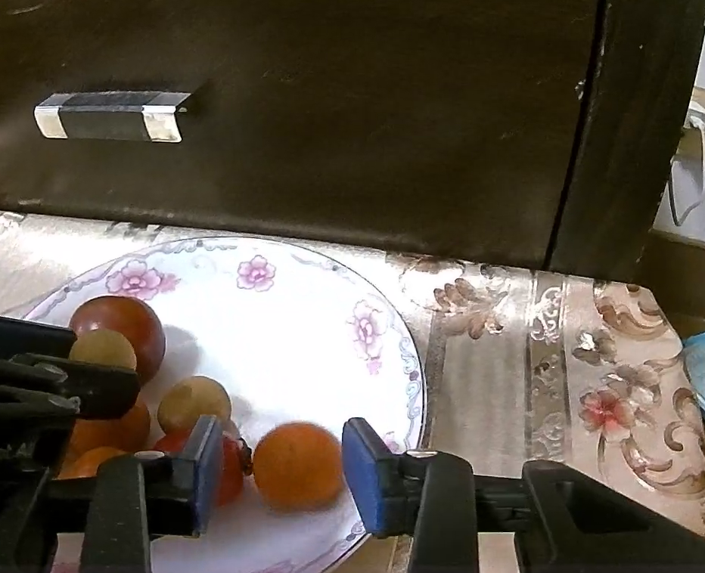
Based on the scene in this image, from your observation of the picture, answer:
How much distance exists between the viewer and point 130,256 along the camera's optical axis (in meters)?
0.251

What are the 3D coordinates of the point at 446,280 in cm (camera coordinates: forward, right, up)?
(26.8, 4.5, 0.3)

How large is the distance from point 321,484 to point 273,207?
154 mm

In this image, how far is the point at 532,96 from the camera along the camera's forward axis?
217mm

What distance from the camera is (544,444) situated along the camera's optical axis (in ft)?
0.687

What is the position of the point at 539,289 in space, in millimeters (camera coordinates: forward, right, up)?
(262, 91, -1)

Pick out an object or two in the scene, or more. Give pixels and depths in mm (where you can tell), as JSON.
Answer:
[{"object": "floral cloth", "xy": [582, 366], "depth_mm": 240}, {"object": "white floral plate", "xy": [295, 306], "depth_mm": 247}, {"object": "dark wooden nightstand drawer", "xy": [242, 63], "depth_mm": 235}, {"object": "dark red tomato", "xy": [121, 329]}, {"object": "orange", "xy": [297, 464], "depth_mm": 171}]

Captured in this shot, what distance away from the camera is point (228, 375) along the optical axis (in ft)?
0.752

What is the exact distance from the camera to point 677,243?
0.628 metres

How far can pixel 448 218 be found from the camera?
10.40 inches

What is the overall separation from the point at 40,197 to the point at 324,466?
0.855 ft

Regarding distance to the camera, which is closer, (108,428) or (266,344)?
(108,428)

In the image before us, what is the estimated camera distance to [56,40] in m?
0.241

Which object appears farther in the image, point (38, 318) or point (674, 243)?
point (674, 243)

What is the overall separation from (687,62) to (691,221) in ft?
1.699

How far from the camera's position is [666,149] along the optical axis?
0.698ft

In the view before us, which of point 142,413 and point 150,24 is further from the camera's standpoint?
point 150,24

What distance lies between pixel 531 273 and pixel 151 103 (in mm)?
199
